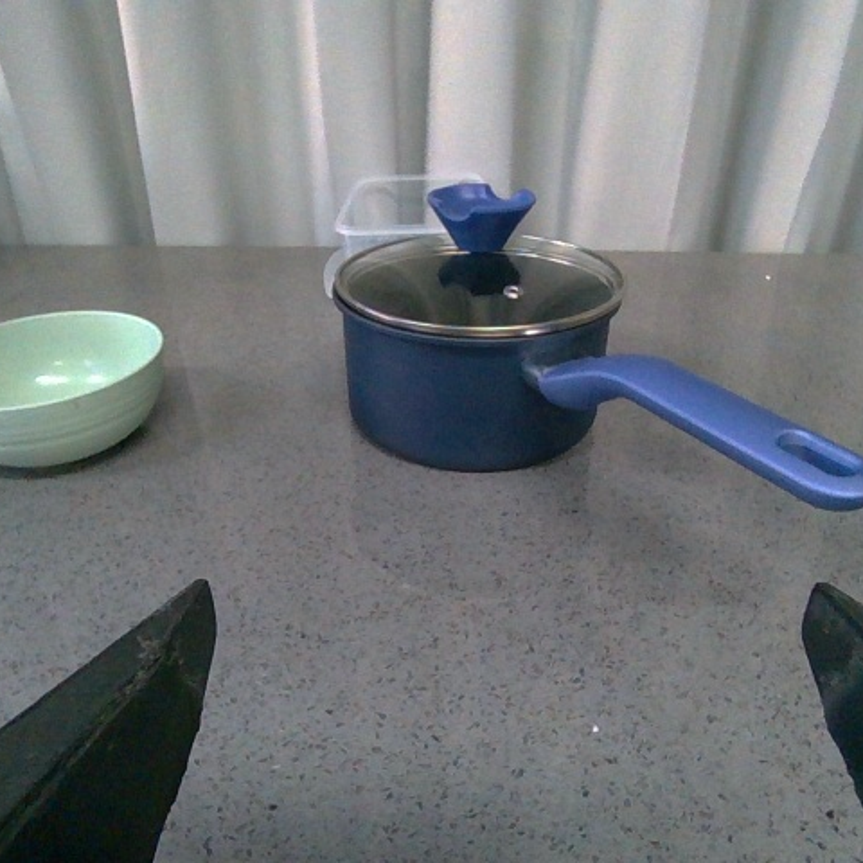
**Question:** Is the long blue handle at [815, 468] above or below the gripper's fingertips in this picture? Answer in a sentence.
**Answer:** In the picture, the long blue handle at [815, 468] is above the gripper's fingertips.

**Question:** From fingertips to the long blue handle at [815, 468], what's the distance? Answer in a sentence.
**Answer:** The long blue handle at [815, 468] lies roughly 7.2 in from the fingertips.

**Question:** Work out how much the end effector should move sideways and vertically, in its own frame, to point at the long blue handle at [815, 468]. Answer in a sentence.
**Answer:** The sideways and vertical offset from the gripper's axis to the long blue handle at [815, 468] is 4.7 in to the right and 2.3 in down.

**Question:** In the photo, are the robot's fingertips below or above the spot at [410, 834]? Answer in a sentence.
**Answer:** The robot's fingertips appear above the spot at [410, 834] in the photo.

